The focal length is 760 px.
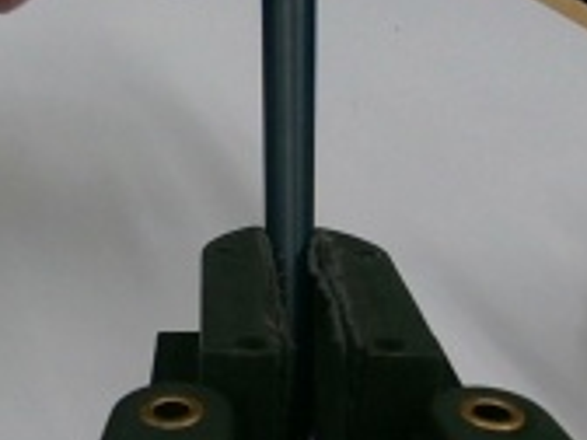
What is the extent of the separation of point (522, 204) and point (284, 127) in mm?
238

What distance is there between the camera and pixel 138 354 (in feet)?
0.67

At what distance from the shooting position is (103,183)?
10.49 inches

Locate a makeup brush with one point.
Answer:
[291, 61]

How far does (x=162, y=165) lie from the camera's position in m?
0.28

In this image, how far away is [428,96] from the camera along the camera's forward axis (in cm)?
37.3

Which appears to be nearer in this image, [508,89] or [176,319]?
[176,319]

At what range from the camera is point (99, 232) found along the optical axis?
24.4 cm

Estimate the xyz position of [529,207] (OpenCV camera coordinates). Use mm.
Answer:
(91, -4, 305)

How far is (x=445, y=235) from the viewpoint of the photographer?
279 mm

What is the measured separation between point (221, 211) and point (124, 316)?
0.210 feet

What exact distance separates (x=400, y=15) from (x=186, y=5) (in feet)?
0.42

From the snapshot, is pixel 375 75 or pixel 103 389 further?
pixel 375 75

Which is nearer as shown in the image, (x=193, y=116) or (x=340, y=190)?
(x=340, y=190)

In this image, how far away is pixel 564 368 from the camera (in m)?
0.23

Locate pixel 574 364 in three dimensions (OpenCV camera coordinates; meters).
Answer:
(0.084, 0.044, 0.235)

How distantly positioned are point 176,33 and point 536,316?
0.23 metres

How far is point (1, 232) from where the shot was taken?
23.5 cm
